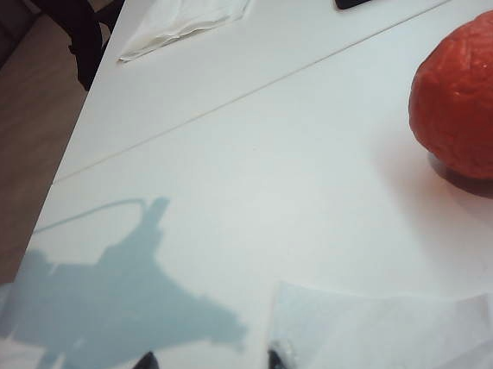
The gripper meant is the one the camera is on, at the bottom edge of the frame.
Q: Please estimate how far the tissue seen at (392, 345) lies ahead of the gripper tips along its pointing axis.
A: around 5.0cm
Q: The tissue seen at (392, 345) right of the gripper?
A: yes
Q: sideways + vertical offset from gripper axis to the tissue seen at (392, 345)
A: 6.7cm to the right and 5.6cm down
